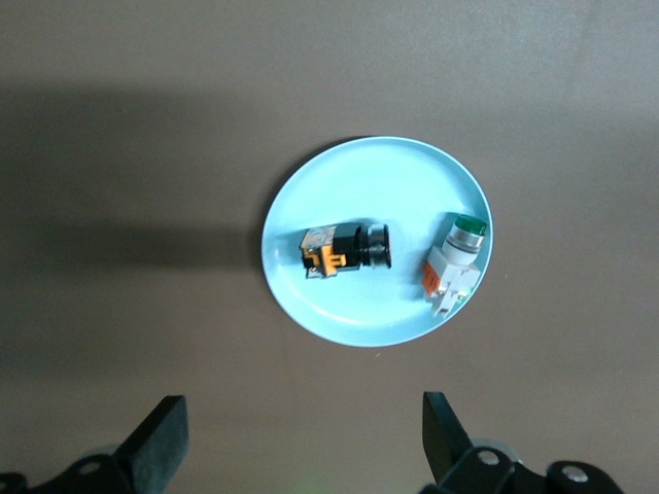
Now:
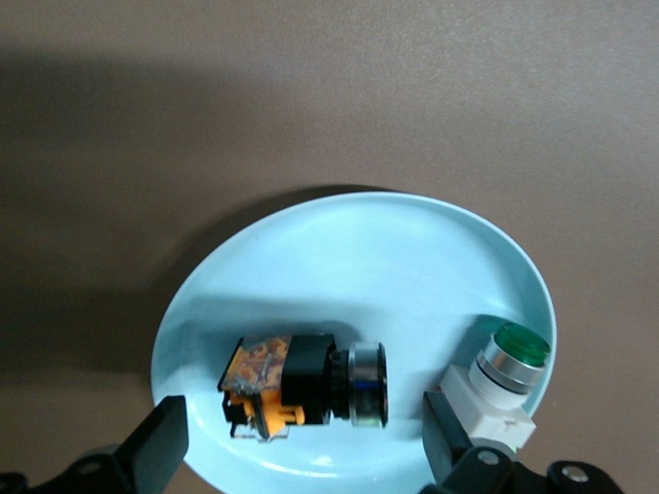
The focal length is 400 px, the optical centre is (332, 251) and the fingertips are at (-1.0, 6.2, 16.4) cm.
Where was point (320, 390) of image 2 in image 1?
[353, 246]
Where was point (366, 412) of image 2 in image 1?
[378, 260]
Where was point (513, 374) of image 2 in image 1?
[466, 241]
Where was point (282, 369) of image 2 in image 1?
[332, 237]
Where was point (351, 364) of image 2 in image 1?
[369, 235]
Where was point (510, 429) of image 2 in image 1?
[464, 274]
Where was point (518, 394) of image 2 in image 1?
[470, 253]
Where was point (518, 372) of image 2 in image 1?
[469, 239]
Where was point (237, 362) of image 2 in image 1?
[307, 237]
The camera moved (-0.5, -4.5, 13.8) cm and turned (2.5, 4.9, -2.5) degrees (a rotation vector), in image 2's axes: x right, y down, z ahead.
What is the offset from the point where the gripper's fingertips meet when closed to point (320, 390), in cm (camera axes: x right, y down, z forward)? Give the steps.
In image 1: (353, 246)
Lens distortion: small
With the camera's turn undone = (353, 246) rotated by (-2.5, -4.9, 2.5) degrees = (319, 264)
Shift in y = 264 - 390 = -126 px
Pixels from centre = 264 - 251 = 13 px
Depth = (focal length · move down - pixels from centre · move ahead) / shift = (400 · (-4.5) - 13 · 13.8) / (-126) = (-1800 - 179.4) / (-126) = -1979.4 / (-126) = 15.7 cm
Right of the camera = (x - centre x) · depth / focal length = (320 - 332) · 15.7 / 400 = -0.5 cm
Down from the camera = (y - centre y) · depth / focal length = (390 - 251) · 15.7 / 400 = 5.5 cm
From the fingertips = (right, down, depth) - fingertips = (-0.5, 5.5, 15.7) - (-1.0, 6.2, 16.4) = (0.5, -0.7, -0.7) cm
Is that point where the fingertips would close? yes
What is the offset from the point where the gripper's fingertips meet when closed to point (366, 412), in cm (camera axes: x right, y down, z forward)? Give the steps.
In image 1: (378, 260)
Lens distortion: small
With the camera's turn undone = (378, 260) rotated by (-2.5, -4.9, 2.5) degrees = (343, 279)
Shift in y = 279 - 412 = -133 px
Pixels from centre = 279 - 251 = 28 px
Depth = (focal length · move down - pixels from centre · move ahead) / shift = (400 · (-4.5) - 28 · 13.8) / (-133) = (-1800 - 386.4) / (-133) = -2186.4 / (-133) = 16.4 cm
Right of the camera = (x - centre x) · depth / focal length = (366 - 332) · 16.4 / 400 = 1.4 cm
Down from the camera = (y - centre y) · depth / focal length = (412 - 251) · 16.4 / 400 = 6.6 cm
From the fingertips = (right, down, depth) - fingertips = (1.4, 6.6, 16.4) - (-1.0, 6.2, 16.4) = (2.4, 0.4, 0.0) cm
Is that point where the fingertips would close? maybe
